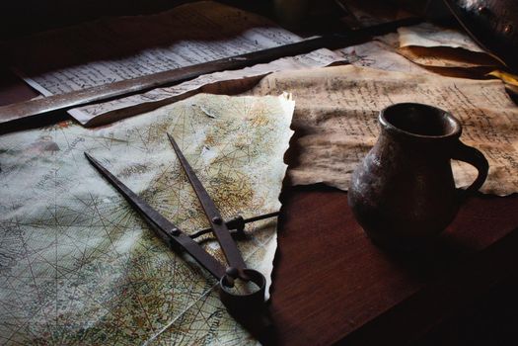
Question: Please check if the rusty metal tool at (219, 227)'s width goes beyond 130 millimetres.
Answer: no

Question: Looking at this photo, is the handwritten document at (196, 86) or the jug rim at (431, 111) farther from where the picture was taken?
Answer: The handwritten document, I'd say.

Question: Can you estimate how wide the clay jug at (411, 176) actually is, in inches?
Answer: roughly 4.9 inches

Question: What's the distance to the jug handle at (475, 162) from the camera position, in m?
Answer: Its depth is about 0.626 metres.

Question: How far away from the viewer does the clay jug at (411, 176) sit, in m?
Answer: About 0.610 metres.

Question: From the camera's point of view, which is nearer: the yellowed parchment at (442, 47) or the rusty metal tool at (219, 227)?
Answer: The rusty metal tool is nearer the lens.

